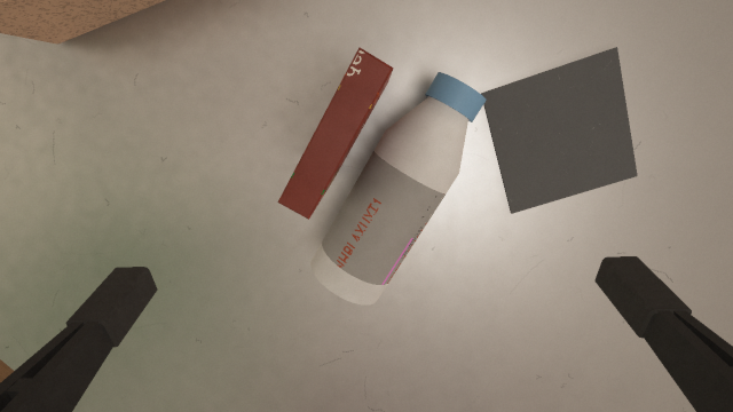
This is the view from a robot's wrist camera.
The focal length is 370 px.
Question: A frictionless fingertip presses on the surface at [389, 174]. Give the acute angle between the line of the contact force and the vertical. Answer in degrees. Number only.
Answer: 29

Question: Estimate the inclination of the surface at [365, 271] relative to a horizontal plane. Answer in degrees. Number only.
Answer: 10

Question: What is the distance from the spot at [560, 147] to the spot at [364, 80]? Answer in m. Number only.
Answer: 0.150

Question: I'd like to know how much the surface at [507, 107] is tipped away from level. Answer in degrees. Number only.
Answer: 0

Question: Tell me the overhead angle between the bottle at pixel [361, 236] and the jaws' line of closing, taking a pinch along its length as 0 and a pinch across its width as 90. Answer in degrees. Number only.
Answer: 59

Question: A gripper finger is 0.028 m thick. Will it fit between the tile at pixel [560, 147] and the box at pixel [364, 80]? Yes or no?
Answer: Yes.

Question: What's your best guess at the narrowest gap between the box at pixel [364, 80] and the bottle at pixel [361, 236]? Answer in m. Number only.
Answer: 0.012

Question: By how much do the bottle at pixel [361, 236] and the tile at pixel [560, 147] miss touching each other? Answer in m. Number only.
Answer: 0.013

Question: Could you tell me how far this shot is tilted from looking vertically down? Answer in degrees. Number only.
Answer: 15

